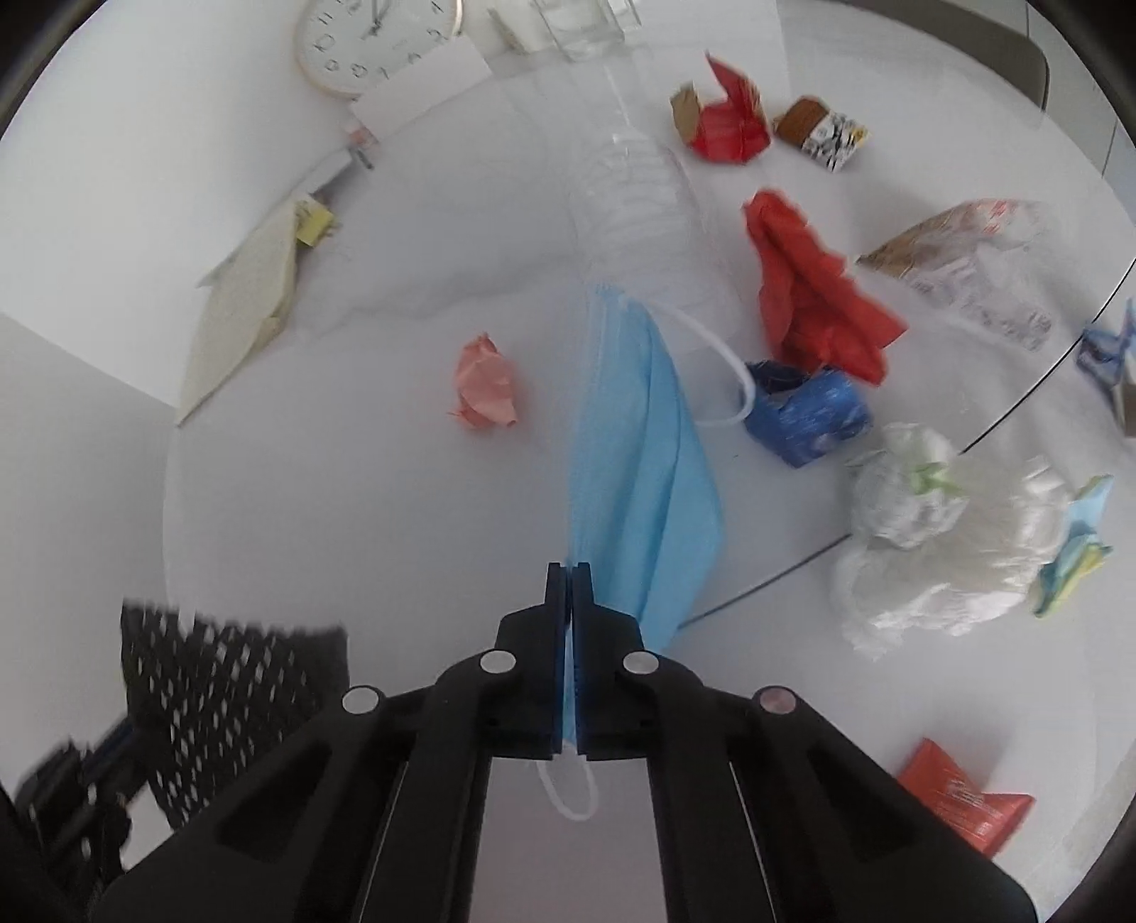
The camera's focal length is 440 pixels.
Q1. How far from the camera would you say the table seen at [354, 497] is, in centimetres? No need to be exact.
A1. 24 cm.

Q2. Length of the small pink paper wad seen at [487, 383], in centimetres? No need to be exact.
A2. 5 cm.

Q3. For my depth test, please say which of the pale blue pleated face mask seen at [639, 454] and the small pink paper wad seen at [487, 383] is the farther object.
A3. The small pink paper wad.

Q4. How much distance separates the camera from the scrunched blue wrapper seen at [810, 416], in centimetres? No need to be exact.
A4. 14 cm.

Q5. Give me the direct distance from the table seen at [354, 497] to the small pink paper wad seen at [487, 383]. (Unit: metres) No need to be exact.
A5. 0.11 m.

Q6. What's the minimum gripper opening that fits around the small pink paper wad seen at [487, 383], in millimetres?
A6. 29 mm.

